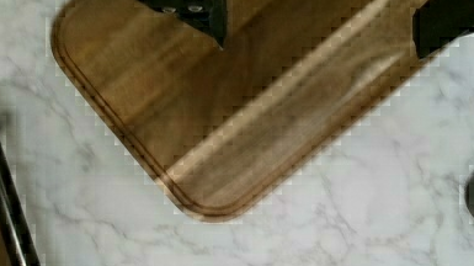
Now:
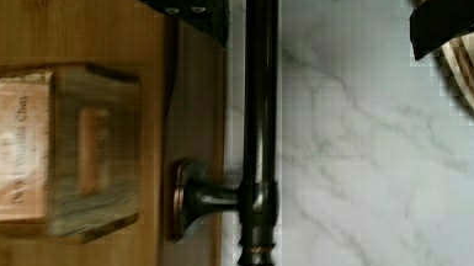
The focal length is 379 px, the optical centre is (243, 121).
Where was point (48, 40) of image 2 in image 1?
out of view
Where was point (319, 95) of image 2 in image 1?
[98, 238]
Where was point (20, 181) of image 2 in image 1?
out of view
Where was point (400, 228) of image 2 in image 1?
out of view
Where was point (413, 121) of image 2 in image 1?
[165, 233]
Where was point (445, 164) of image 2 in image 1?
[195, 254]
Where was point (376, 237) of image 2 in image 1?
out of view
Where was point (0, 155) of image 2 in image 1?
out of view
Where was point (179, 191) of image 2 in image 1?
out of view
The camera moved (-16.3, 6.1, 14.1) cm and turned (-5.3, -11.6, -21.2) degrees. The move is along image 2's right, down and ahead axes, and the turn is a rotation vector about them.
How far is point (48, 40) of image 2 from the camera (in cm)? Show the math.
Same point in image 1: out of view, so can't triangulate
Depth ≈ 22.5 cm
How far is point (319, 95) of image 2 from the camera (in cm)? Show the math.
Same point in image 1: (98, 238)
Lens distortion: small
Without the rotation = (98, 238) rotated by (5.3, 11.6, 21.2) degrees = (158, 154)
Shift in x = 158 - 319 = -161 px
Pixels from centre = 158 - 243 = -85 px
Depth = (focal length · move right - pixels from centre · move ahead) / shift = (379 · (-16.3) - (-85) · 14.1) / (-161) = (-6177.7 - (-1198.5)) / (-161) = -4979.2 / (-161) = 30.9 cm
